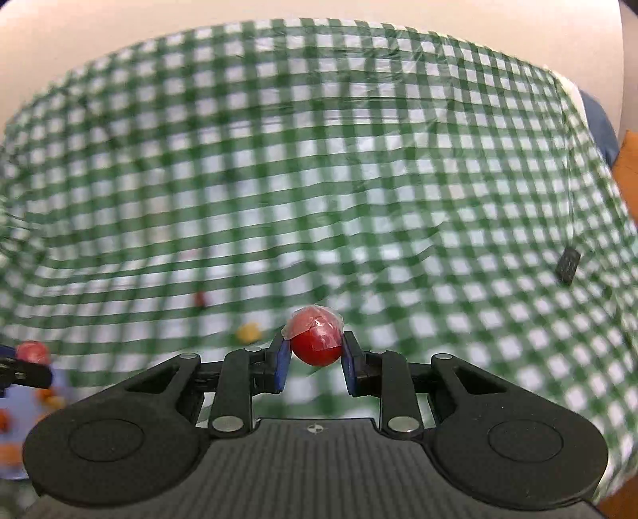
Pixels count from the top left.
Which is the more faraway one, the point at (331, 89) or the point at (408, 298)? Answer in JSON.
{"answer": "point at (331, 89)"}
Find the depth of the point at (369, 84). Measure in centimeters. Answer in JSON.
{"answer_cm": 52.3}
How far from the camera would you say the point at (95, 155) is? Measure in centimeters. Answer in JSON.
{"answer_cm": 46.5}
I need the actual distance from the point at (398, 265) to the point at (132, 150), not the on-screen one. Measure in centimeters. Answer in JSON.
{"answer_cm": 55.5}
